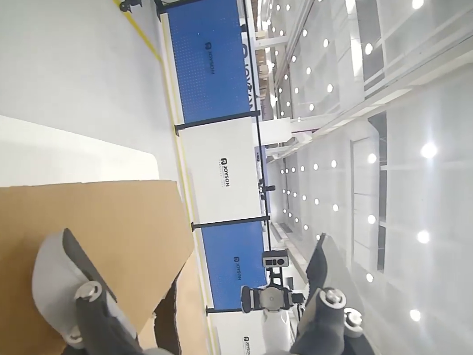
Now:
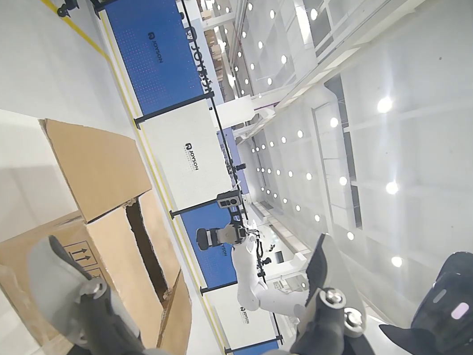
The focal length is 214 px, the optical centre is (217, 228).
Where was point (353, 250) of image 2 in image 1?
[369, 293]
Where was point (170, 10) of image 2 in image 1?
[231, 23]
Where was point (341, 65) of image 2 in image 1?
[389, 103]
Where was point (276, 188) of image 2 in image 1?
[298, 212]
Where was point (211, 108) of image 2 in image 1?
[254, 127]
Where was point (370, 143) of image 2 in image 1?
[409, 188]
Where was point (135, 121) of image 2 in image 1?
[176, 127]
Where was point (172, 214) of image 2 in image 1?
[193, 226]
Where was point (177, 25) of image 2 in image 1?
[235, 40]
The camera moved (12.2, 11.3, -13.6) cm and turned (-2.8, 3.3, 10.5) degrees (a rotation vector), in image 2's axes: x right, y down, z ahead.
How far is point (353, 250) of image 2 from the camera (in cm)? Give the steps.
Same point in image 1: (369, 293)
Lens distortion: too large to triangulate
Depth: about 550.8 cm
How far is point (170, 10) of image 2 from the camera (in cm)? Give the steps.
Same point in image 1: (231, 23)
Lens distortion: too large to triangulate
Depth: about 246.9 cm
